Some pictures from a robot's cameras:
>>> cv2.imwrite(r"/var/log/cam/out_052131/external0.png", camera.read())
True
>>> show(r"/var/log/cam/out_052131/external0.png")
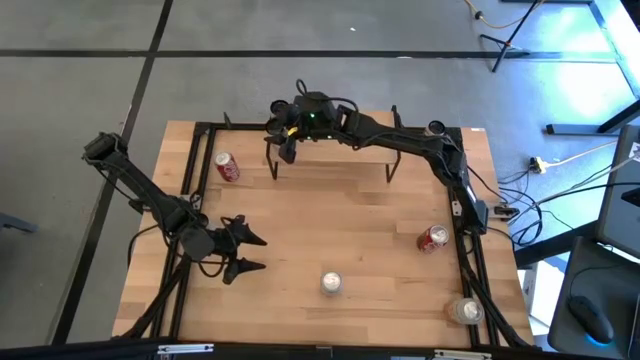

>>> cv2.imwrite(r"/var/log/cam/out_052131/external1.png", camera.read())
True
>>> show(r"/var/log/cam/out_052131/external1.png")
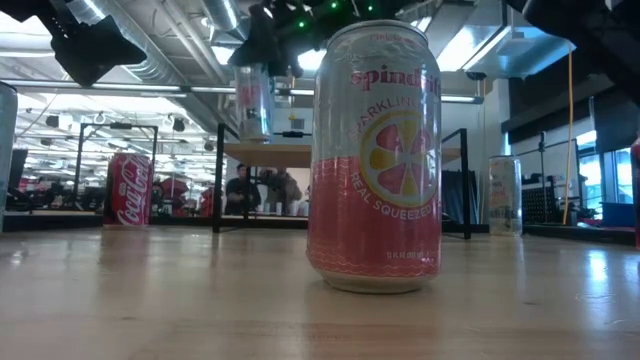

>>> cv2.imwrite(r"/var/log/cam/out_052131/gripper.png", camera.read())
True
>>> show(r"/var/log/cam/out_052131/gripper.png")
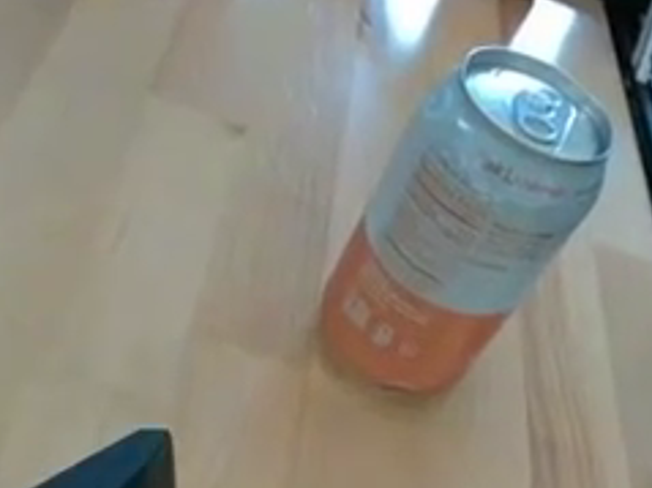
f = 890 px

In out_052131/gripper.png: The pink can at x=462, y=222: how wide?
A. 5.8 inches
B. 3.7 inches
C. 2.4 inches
C. 2.4 inches
